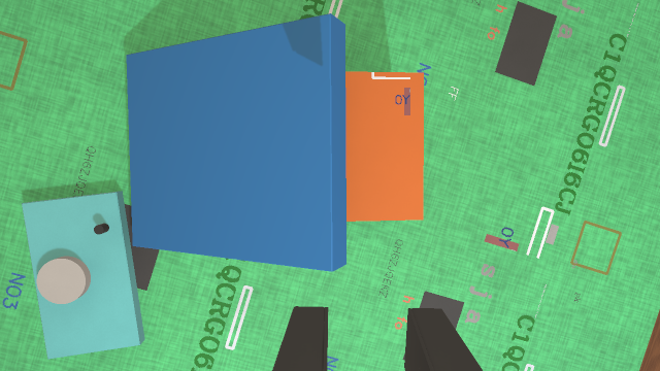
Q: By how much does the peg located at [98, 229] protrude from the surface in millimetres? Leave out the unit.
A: 7
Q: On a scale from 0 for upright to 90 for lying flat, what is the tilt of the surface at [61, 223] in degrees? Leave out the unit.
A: 90
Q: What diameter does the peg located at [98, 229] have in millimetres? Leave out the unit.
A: 6
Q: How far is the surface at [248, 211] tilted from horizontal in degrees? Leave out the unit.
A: 32
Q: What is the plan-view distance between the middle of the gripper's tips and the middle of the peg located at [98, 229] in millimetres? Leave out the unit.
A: 136
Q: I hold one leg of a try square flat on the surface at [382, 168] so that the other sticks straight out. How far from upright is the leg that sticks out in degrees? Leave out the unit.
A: 0
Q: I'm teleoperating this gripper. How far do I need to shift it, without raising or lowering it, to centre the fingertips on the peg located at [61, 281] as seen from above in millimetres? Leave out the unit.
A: 161
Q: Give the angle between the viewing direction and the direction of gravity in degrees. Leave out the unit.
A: 6
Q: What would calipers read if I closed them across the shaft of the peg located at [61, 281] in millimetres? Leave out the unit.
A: 28
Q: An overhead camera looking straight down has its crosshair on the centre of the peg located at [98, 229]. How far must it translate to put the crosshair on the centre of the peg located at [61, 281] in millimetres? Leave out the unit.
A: 39
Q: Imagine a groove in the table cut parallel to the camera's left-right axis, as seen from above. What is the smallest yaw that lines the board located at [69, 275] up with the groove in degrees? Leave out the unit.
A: 83
